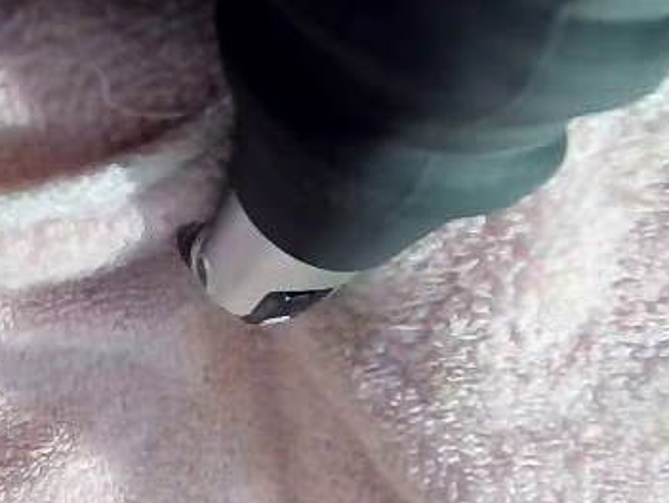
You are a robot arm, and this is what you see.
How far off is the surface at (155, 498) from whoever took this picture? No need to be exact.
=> Roughly 12 centimeters.
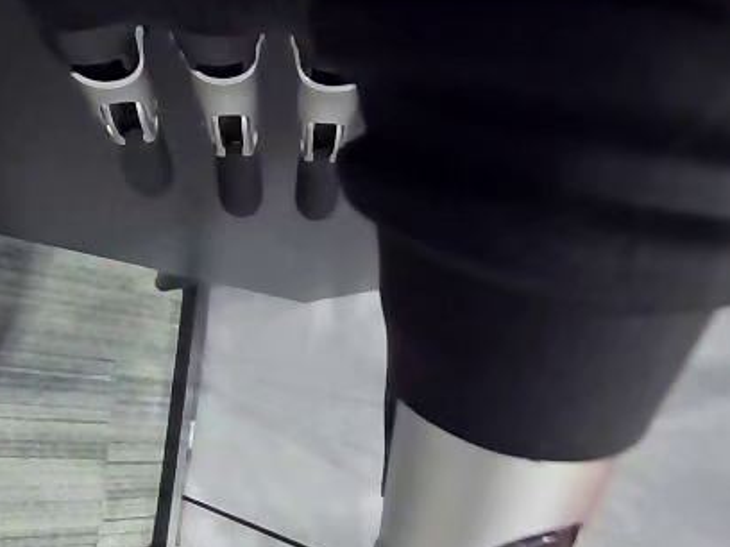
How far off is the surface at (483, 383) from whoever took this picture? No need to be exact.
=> Roughly 6 centimeters.
